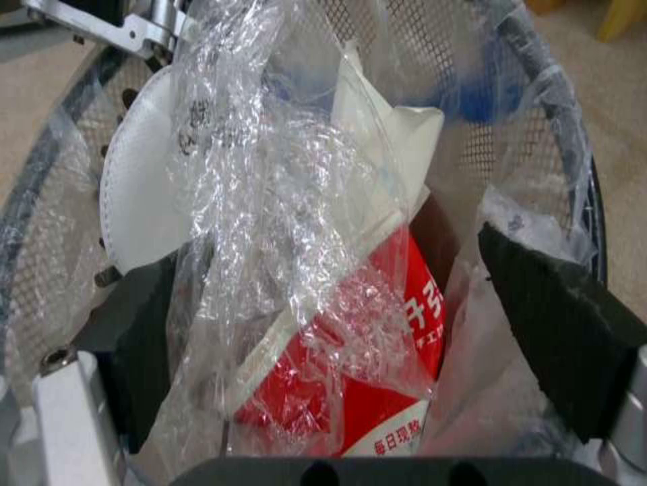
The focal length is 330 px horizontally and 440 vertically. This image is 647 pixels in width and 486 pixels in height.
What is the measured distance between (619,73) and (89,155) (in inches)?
43.12

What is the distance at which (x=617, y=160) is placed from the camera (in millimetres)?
654

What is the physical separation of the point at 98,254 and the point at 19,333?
0.04 m

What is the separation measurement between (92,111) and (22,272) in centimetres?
6.4

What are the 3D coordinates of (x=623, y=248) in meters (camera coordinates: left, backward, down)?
(-0.511, -0.553, 0.004)

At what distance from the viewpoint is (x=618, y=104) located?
742mm

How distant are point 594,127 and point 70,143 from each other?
2.977ft

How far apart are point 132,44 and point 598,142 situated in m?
0.85

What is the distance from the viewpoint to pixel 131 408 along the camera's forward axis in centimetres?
7.6

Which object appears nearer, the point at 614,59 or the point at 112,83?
the point at 112,83

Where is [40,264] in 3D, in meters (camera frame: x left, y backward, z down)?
(0.126, -0.144, 0.006)

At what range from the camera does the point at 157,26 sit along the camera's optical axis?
15.5 cm

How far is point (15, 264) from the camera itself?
0.448ft

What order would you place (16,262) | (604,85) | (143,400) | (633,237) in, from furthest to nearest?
(604,85), (633,237), (16,262), (143,400)

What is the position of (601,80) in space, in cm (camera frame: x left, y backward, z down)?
(-67.3, -78.5, -29.8)

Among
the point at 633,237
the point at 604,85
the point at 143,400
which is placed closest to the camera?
the point at 143,400

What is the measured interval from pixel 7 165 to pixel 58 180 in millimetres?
767

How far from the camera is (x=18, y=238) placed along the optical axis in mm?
139

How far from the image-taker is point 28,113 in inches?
29.73

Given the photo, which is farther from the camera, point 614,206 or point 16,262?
point 614,206

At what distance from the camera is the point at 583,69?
0.81m

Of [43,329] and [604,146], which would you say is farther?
[604,146]

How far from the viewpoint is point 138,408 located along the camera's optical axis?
79mm
